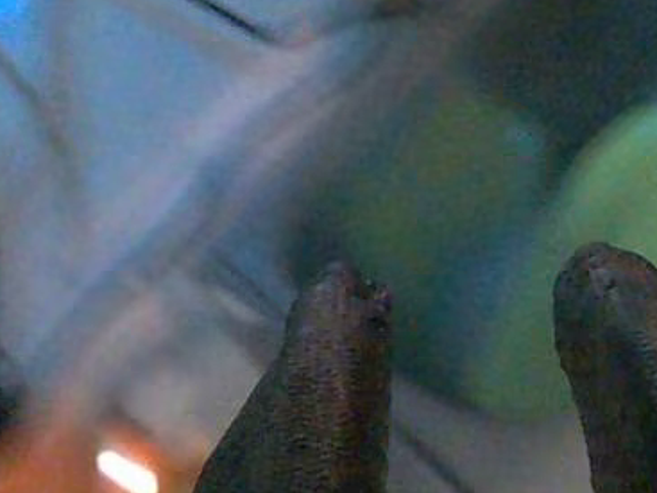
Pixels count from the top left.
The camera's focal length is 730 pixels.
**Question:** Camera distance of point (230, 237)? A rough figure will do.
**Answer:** 44 cm.

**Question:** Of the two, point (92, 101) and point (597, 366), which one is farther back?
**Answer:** Point (92, 101).

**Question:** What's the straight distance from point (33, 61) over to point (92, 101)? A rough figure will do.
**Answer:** 4 cm.

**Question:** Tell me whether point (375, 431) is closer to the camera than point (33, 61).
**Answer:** Yes.

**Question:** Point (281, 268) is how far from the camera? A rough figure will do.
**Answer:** 38 cm.

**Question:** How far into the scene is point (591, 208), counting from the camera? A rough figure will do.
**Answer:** 45 cm.

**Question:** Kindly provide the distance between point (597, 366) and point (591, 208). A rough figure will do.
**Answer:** 39 cm.

